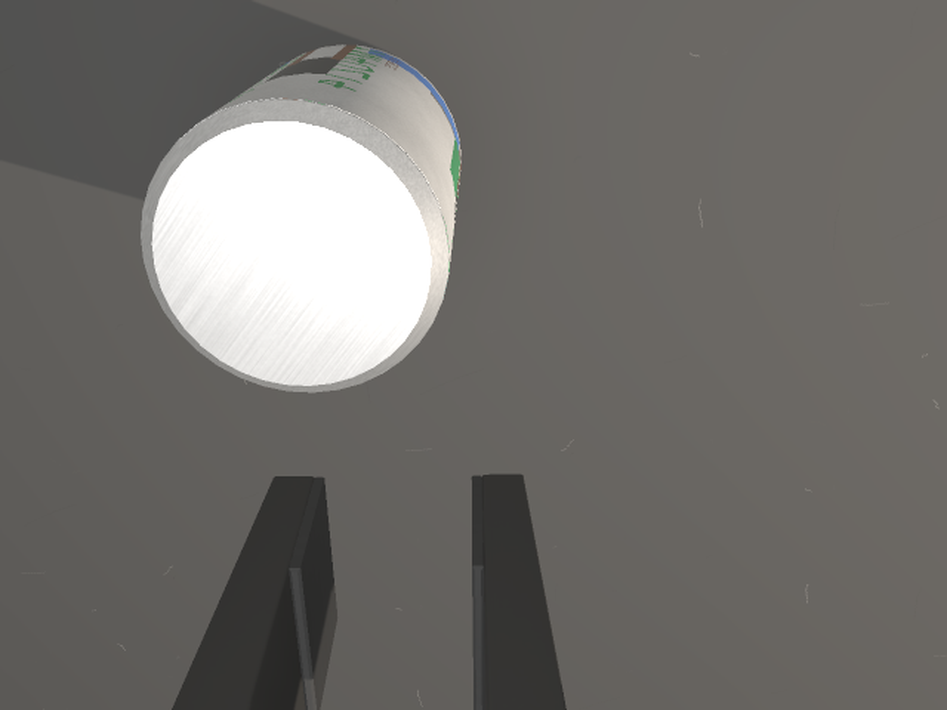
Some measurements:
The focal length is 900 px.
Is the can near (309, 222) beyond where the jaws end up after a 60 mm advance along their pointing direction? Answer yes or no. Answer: yes
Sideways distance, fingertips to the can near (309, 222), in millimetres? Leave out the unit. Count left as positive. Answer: 28
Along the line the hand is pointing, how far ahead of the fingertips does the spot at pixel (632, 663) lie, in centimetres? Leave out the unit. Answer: 21.1
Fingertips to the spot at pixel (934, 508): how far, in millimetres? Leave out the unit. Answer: 322
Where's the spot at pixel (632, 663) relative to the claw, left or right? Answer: right
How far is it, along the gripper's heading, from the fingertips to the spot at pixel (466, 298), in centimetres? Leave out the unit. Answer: 21.2
